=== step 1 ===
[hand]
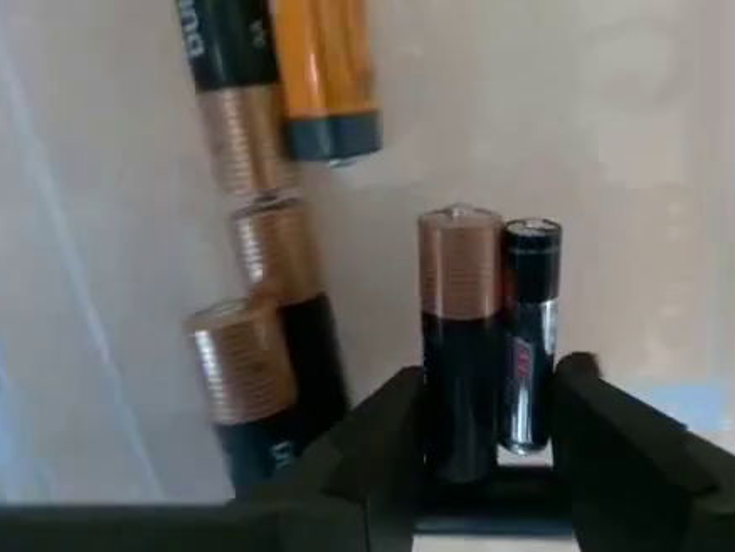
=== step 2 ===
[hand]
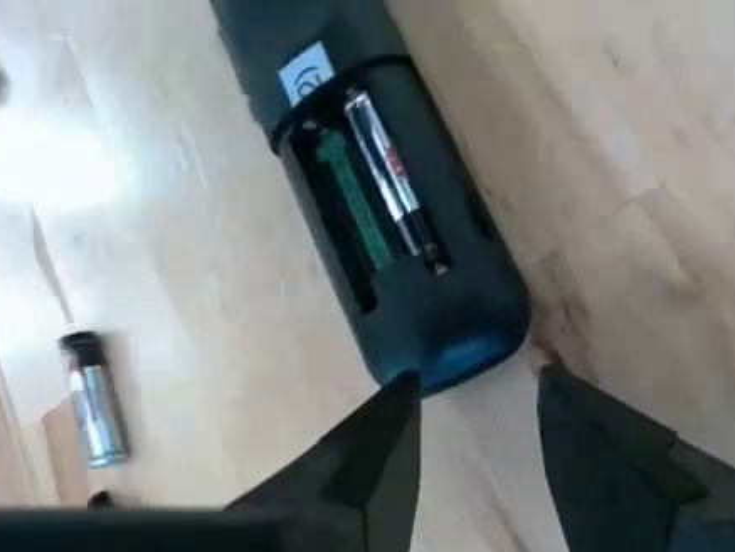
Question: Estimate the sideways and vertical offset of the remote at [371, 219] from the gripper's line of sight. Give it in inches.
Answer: left by 1.0 inches, up by 1.2 inches

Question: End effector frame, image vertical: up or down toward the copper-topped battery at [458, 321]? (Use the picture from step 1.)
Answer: up

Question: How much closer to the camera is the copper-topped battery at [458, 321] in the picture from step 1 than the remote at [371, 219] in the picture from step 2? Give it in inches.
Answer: 1.2 inches

